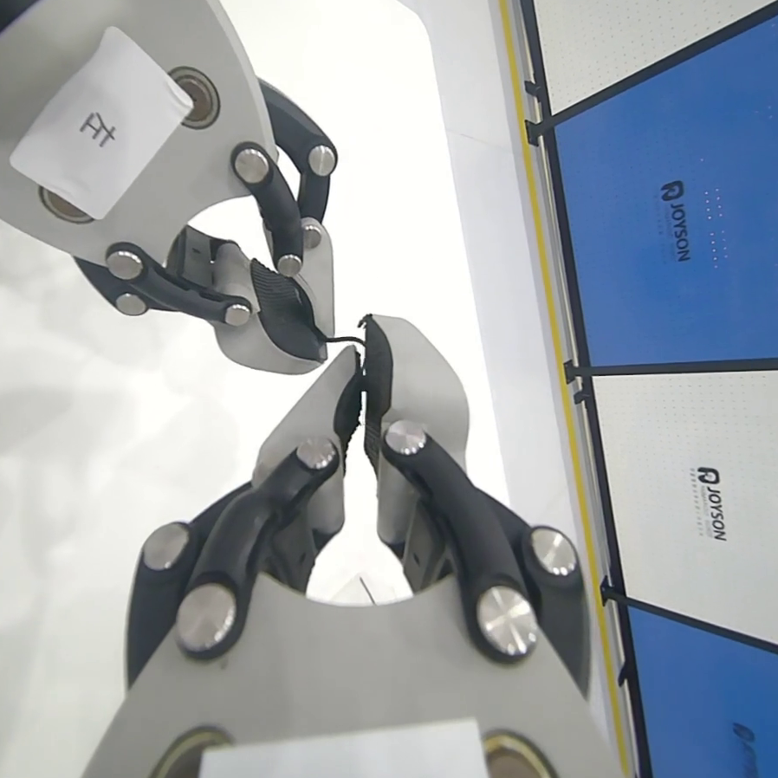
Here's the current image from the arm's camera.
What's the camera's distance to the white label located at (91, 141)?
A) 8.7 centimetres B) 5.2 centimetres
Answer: A) 8.7 centimetres
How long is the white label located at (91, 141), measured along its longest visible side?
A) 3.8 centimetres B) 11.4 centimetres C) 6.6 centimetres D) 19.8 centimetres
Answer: A) 3.8 centimetres
